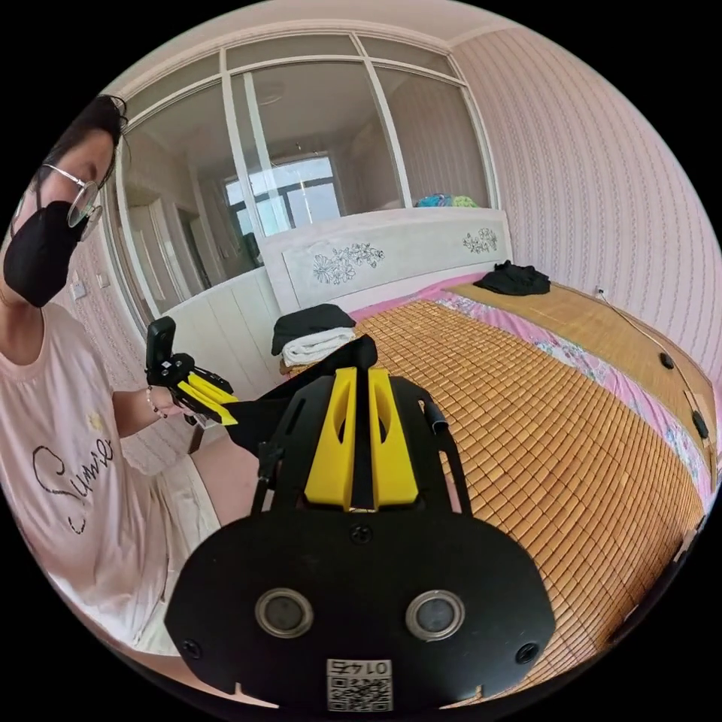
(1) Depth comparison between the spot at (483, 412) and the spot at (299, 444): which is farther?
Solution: The spot at (483, 412).
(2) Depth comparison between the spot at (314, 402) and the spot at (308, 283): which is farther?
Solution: The spot at (308, 283).
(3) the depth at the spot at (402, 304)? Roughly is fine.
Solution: Approximately 1018 millimeters.
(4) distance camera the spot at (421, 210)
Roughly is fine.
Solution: Approximately 948 millimeters.
